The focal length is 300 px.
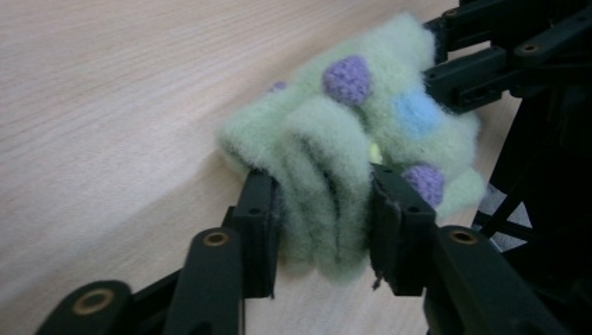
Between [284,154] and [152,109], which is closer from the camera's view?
[284,154]

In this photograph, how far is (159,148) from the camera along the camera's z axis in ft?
0.34

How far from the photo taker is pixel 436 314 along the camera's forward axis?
66 millimetres

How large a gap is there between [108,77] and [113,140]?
0.02 m

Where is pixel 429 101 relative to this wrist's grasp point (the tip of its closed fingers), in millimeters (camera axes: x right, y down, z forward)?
(43, -34, 6)

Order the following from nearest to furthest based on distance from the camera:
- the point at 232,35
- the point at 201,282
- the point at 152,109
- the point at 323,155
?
the point at 201,282, the point at 323,155, the point at 152,109, the point at 232,35

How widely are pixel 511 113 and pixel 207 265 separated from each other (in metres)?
0.27

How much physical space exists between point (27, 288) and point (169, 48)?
0.295 feet

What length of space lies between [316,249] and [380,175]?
0.095 ft

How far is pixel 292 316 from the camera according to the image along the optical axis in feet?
0.34

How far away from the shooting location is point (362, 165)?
0.08 meters

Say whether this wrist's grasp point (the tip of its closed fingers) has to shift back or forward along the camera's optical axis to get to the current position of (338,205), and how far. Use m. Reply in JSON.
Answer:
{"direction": "back", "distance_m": 0.027}

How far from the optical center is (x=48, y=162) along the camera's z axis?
8.6cm

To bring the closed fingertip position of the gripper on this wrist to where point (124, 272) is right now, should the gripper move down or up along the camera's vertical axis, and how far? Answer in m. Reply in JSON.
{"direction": "down", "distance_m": 0.022}

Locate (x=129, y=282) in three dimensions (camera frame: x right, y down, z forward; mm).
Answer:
(-47, 33, 85)

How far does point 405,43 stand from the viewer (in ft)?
0.41

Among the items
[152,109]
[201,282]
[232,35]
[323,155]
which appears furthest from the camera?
[232,35]

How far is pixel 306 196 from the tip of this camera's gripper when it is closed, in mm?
29

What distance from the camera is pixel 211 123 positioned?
115 millimetres

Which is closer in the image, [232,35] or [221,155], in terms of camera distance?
[221,155]

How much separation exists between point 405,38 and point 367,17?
0.08 metres

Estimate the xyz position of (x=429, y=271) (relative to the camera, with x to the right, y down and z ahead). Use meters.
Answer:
(0.031, 0.024, 0.070)

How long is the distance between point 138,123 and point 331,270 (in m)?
0.08

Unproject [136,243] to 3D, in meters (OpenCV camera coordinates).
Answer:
(-0.048, 0.023, 0.090)

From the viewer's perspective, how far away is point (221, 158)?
11.2cm

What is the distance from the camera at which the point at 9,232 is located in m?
0.08

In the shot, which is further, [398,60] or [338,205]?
[398,60]
